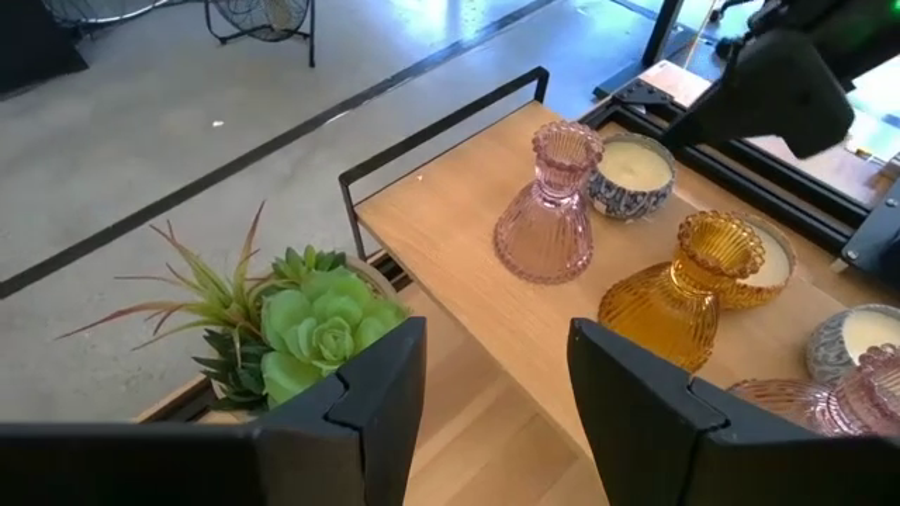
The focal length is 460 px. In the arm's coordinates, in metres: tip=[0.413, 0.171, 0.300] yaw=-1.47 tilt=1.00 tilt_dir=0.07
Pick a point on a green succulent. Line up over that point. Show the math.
Green succulent: pixel (304, 316)
Spot straight below the gripper: (461, 480)
Error right in the picture ≈ -0.095 m
Error up in the picture ≈ 0.087 m
Picture right, in the arm's axes = (cos(yaw), sin(yaw)) = (cos(-1.47), sin(-1.47)) = (0.101, -0.995)
Picture up, in the arm's axes = (-sin(yaw), cos(yaw)) = (0.995, 0.101)
Move = error right × picture right + error up × picture up = -0.095 × (0.101, -0.995) + 0.087 × (0.995, 0.101) = (0.077, 0.103) m
Goal = tip + move = (0.413, 0.171) + (0.077, 0.103) = (0.490, 0.274) m
Length of the move = √(0.077² + 0.103²) = 0.129 m
Lined up to begin with (within 0.02 m)? 0.129 ≥ 0.02, so no
